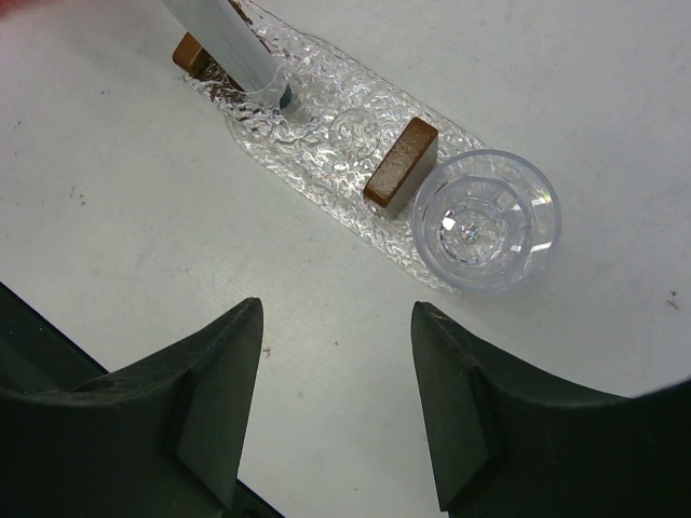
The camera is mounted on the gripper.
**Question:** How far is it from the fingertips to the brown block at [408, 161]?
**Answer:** 0.146 m.

